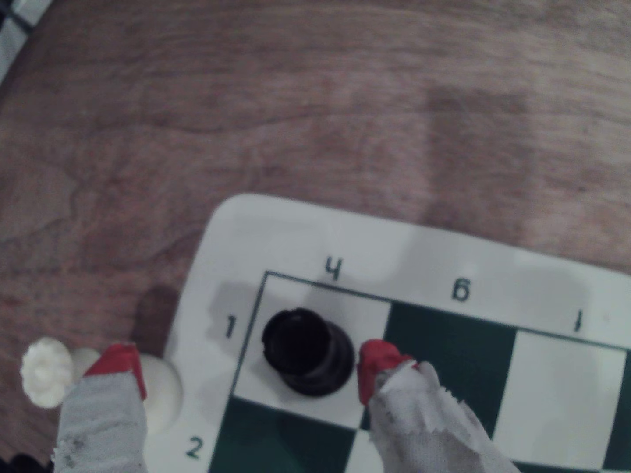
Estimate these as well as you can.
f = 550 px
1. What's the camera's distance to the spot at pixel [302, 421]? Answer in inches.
5.6 inches
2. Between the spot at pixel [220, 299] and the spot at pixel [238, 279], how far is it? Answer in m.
0.008 meters
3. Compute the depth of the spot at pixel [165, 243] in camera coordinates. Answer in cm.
16.8 centimeters
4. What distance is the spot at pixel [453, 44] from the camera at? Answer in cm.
17.8 centimeters
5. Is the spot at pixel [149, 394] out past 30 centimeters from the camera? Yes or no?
no
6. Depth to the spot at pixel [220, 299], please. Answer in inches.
6.2 inches
